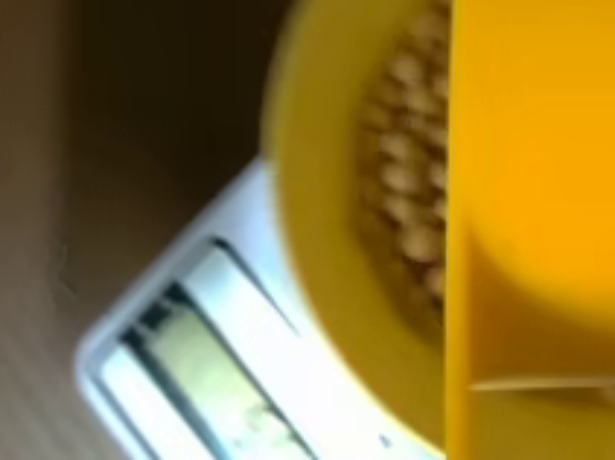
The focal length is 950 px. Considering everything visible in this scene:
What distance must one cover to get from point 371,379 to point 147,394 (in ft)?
0.322

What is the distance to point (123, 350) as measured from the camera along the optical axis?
0.835 ft

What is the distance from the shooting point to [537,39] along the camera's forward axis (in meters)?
0.091

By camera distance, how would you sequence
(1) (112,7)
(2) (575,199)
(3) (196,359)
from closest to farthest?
(2) (575,199)
(3) (196,359)
(1) (112,7)

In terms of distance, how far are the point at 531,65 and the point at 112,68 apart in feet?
0.656

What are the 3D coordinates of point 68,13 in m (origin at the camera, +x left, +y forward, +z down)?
(0.065, 0.280, -0.060)

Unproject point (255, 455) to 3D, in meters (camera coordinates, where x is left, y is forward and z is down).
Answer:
(0.013, 0.243, 0.058)

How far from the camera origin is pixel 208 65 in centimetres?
26.3

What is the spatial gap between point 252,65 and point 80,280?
78 mm

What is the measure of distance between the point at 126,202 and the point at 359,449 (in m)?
0.096

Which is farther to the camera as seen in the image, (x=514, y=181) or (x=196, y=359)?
(x=196, y=359)

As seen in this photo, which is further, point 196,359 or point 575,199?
point 196,359

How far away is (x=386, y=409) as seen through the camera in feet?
0.553

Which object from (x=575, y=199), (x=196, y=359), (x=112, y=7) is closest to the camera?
(x=575, y=199)

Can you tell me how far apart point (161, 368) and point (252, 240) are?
4.2 cm

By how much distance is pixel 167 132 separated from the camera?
0.876 ft

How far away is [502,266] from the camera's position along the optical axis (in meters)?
0.090

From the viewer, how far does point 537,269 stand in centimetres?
9.0

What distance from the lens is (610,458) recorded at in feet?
0.527

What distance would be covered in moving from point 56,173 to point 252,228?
0.233 ft

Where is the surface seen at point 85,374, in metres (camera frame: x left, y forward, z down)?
(0.057, 0.260, 0.039)

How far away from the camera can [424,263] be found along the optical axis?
19.0 centimetres
